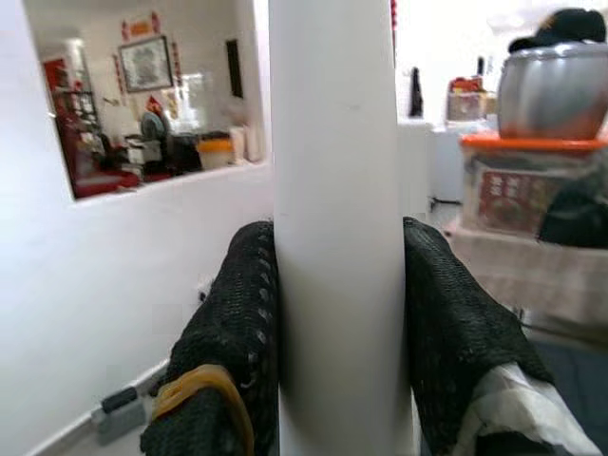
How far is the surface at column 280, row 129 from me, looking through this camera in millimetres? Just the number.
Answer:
76
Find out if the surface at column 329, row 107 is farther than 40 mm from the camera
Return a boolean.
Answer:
true
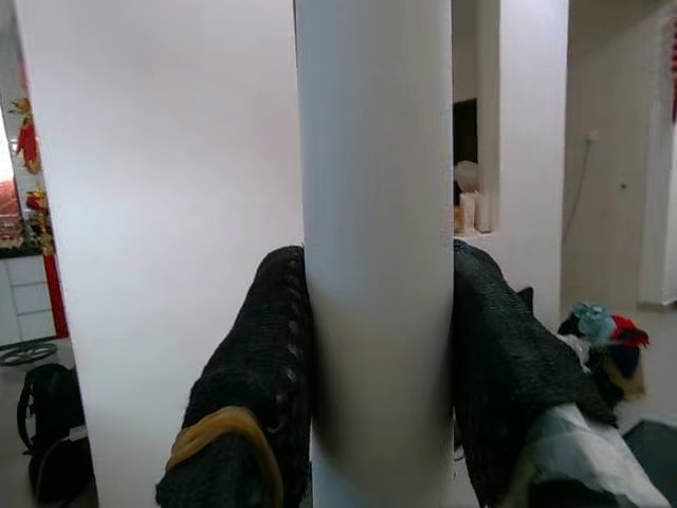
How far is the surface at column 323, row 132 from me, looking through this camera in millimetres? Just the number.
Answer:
70
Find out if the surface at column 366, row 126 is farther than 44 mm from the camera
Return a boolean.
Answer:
true
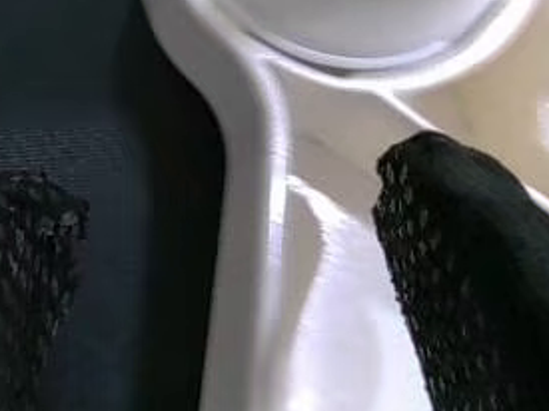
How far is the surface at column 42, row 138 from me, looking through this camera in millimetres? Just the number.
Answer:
131
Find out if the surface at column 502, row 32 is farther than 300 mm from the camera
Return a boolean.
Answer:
false
